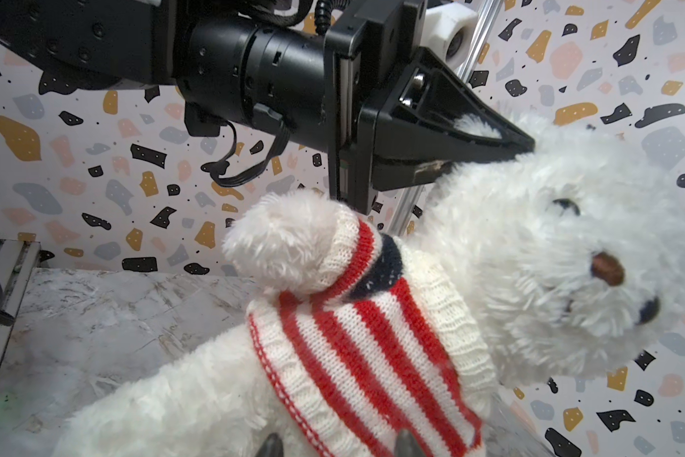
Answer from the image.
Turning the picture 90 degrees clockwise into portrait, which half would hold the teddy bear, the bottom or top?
Bottom.
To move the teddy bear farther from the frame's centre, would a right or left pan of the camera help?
Left.
